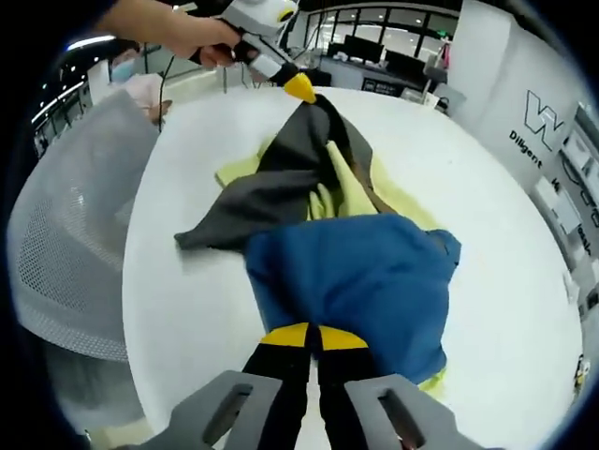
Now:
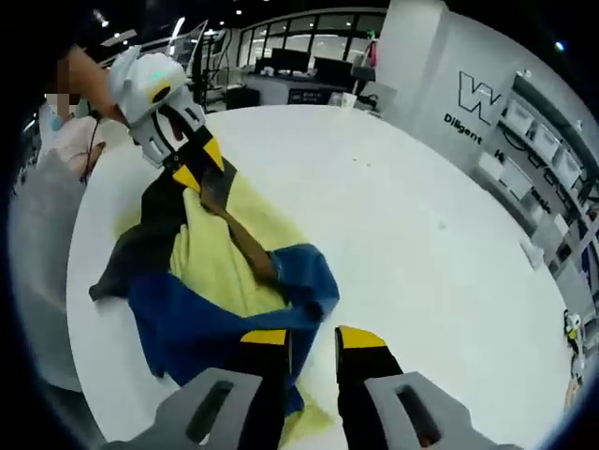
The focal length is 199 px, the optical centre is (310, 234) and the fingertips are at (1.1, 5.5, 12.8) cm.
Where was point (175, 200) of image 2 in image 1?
[311, 156]
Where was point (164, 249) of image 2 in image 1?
[299, 205]
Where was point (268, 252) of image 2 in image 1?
[426, 231]
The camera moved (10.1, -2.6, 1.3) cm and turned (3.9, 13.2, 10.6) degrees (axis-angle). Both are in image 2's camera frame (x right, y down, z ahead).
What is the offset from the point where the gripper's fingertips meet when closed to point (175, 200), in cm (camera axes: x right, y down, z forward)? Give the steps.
In image 1: (311, 156)
Lens distortion: too large to triangulate
Depth ≈ 19.8 cm
Right of the camera ≈ -16.4 cm
Down from the camera ≈ -4.2 cm
Offset = (right, down, depth) - fingertips = (-16.4, -4.2, 19.8) - (1.1, 5.5, 12.8) = (-17.5, -9.7, 7.0) cm
Between the fingers? no
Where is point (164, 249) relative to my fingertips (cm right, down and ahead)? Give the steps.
In image 1: (299, 205)
Lens distortion: too large to triangulate
Depth ≈ 17.4 cm
Right of the camera ≈ -16.0 cm
Down from the camera ≈ 1.6 cm
Offset = (right, down, depth) - fingertips = (-16.0, 1.6, 17.4) - (1.1, 5.5, 12.8) = (-17.1, -3.9, 4.6) cm
Between the fingers? no
